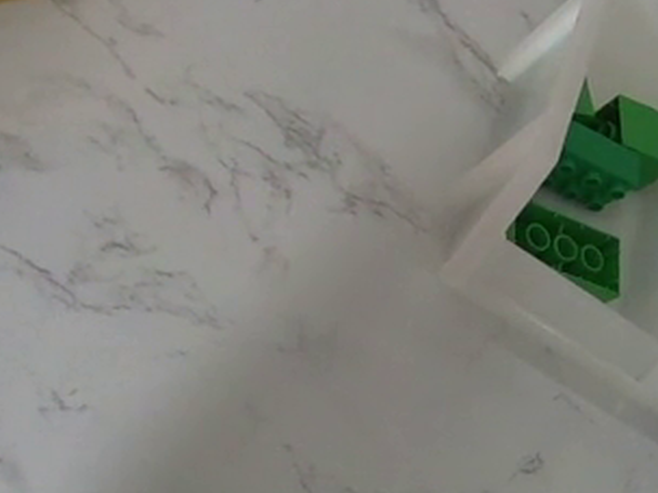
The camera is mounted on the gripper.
Point [18, 450] or point [143, 85]: which one is nearer the camera? point [18, 450]
Work out how far the trays at [553, 83] is from point [414, 401]. Use inches. 5.8
need distance point [369, 288] to point [18, 450]
Use inches. 5.9
How far does point [340, 141] sit from point [143, 85]? Use inches. 3.5
